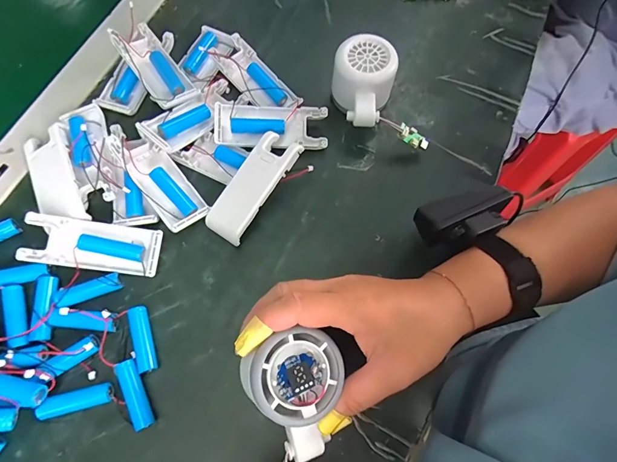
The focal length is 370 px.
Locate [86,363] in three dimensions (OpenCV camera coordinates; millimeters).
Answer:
(-174, 104, 290)

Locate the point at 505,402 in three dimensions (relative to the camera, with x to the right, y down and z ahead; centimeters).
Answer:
(13.5, 11.8, 25.4)

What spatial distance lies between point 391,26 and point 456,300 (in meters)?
0.330

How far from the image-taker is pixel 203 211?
1.073ft

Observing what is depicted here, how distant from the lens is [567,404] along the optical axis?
220 mm

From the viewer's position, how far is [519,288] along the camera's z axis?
25.8 centimetres

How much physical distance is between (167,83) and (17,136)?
15.0cm

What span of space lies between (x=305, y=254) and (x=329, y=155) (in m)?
0.100

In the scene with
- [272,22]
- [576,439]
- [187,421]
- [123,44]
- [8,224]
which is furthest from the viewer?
[272,22]

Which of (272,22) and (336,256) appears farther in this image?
(272,22)

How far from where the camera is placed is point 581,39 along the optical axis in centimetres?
60.4

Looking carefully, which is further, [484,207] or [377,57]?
[377,57]

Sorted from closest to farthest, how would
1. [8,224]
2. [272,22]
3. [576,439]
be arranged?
[576,439] < [8,224] < [272,22]

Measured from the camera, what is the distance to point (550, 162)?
2.657 feet

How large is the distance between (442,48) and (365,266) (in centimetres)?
26.5

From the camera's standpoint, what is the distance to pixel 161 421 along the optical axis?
280 mm

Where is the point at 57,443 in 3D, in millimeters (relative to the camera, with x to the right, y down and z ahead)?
(-184, 156, 272)

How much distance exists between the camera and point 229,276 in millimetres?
319

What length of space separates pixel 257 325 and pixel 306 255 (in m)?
0.114

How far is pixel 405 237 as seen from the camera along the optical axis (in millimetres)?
331

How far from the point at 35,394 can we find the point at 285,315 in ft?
0.648

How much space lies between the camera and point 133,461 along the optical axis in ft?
0.885
